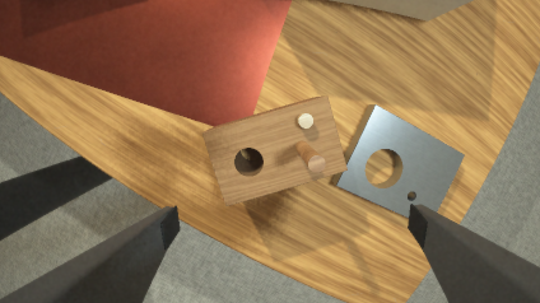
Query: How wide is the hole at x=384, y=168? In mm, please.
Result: 34
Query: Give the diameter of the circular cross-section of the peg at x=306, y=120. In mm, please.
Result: 9
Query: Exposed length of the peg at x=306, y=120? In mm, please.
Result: 8
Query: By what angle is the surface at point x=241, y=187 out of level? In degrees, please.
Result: 0
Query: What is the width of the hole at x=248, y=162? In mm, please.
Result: 19
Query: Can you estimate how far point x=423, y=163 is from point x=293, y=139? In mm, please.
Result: 126
